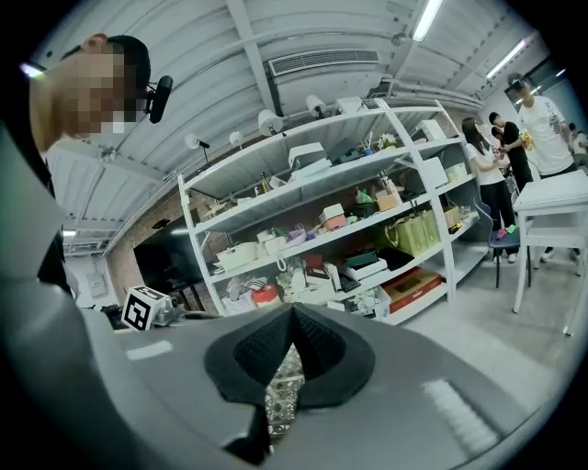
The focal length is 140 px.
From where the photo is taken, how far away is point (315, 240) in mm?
906

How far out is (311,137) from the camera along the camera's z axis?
3.323 ft

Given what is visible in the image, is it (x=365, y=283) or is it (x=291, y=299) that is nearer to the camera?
(x=365, y=283)

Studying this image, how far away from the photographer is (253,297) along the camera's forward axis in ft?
3.262

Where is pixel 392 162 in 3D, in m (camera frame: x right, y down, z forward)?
(0.939, -0.704, 1.078)

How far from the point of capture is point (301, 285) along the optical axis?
0.863 metres

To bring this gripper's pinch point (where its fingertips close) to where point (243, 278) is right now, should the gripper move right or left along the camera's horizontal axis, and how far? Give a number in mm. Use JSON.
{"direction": "left", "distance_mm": 474}

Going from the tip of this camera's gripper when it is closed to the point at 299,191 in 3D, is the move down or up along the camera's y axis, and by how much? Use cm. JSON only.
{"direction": "up", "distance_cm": 41.1}

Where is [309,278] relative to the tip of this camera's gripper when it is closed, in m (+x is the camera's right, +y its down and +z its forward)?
(0.104, 0.225, 0.785)

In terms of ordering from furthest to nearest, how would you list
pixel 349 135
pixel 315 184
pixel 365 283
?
1. pixel 349 135
2. pixel 315 184
3. pixel 365 283

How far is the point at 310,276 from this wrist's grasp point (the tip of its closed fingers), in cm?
82.5

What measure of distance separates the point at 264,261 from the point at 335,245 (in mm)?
866

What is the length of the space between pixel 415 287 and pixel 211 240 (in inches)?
89.30

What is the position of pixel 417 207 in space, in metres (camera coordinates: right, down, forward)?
(0.911, -0.212, 0.823)

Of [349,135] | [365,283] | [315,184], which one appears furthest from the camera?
[349,135]

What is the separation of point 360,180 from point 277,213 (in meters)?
1.005

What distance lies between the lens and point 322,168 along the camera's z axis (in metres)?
0.852

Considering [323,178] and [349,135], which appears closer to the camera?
[323,178]

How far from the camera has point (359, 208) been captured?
93.8 cm

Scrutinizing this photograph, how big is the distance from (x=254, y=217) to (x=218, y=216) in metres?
0.408

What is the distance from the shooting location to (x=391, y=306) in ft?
3.089

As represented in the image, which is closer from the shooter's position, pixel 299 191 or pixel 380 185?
pixel 299 191

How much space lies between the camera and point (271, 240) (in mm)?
1001

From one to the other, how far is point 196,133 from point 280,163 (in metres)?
1.350

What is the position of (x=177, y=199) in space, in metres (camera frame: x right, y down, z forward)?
(-1.761, -0.557, 1.708)

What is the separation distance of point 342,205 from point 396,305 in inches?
43.83

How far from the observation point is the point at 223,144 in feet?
4.895
